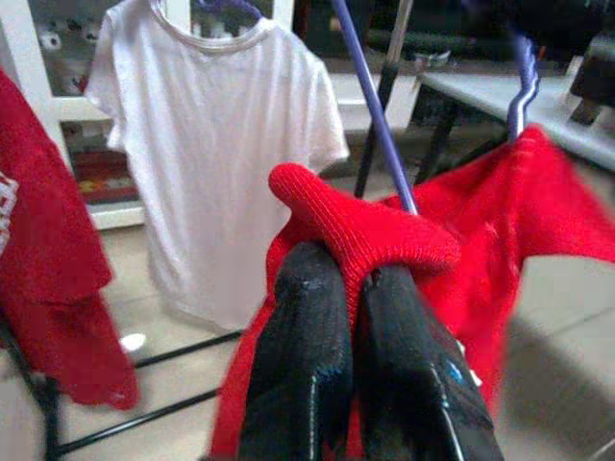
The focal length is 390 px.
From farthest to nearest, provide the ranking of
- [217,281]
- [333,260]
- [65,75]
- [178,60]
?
[65,75] > [217,281] > [178,60] > [333,260]

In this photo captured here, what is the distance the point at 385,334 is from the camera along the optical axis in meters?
0.063

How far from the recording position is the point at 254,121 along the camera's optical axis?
0.605 metres

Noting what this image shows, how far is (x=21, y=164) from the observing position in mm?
430

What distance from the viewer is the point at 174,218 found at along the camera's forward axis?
705 mm

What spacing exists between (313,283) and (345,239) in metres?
0.013

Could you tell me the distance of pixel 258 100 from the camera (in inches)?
23.08

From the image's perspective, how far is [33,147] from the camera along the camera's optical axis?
0.418 m

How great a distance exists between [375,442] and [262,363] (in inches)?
0.88

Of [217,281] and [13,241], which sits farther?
[217,281]

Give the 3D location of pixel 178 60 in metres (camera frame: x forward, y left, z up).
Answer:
(0.572, 0.197, 0.255)

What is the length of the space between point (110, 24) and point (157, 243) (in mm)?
361

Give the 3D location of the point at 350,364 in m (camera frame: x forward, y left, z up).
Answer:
(0.061, -0.006, -0.021)

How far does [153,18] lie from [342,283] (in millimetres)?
615

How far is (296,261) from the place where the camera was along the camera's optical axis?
0.074m

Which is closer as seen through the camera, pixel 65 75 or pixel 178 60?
pixel 178 60

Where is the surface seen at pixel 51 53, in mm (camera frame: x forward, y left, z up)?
(1033, 694, 479)

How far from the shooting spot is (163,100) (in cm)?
60.3

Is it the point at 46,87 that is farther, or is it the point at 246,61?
the point at 46,87

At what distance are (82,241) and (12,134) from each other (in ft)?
0.455

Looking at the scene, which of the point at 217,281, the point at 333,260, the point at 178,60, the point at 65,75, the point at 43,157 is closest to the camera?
the point at 333,260

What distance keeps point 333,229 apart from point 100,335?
65.8 centimetres

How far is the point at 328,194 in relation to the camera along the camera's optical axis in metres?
0.089
